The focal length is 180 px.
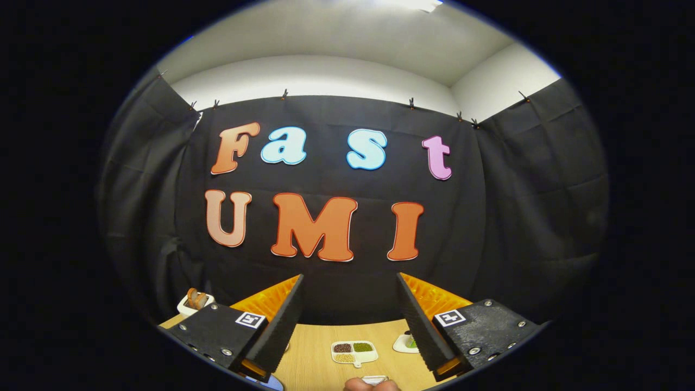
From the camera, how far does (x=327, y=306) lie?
0.658 m

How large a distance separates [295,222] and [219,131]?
0.723m

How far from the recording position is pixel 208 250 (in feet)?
2.086

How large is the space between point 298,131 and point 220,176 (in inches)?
17.74

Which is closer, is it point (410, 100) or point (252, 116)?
point (252, 116)

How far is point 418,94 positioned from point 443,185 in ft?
3.671

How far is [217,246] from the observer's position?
0.644 metres

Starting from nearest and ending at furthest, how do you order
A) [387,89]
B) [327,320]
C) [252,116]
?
[327,320]
[252,116]
[387,89]

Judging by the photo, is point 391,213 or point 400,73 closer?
point 391,213

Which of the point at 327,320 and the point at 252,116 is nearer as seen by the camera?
the point at 327,320

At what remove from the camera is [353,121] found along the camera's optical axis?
74.8 centimetres

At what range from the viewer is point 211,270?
63.1cm

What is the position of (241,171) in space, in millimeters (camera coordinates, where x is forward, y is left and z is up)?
(684, 498, 162)

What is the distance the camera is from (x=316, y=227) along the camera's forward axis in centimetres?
68.8

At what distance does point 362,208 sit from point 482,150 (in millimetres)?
761

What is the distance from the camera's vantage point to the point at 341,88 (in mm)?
1094

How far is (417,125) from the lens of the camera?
30.45 inches

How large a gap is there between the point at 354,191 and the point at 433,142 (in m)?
0.488

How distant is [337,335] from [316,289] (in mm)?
258

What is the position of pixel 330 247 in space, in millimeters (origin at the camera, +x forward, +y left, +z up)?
(686, 86, -207)

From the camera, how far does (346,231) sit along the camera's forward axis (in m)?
0.696

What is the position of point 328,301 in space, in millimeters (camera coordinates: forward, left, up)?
(661, 102, -496)

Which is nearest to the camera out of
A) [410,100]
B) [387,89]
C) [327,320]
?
[327,320]
